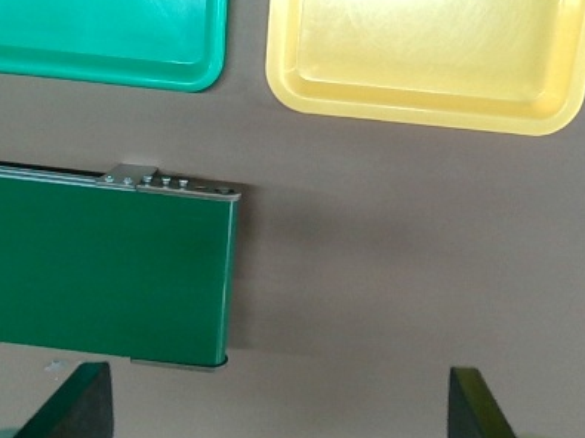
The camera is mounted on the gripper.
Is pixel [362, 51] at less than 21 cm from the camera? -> No
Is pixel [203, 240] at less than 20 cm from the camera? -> No
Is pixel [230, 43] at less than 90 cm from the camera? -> Yes
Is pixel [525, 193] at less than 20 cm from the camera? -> No
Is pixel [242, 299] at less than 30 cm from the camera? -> No
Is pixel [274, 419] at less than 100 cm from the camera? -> Yes
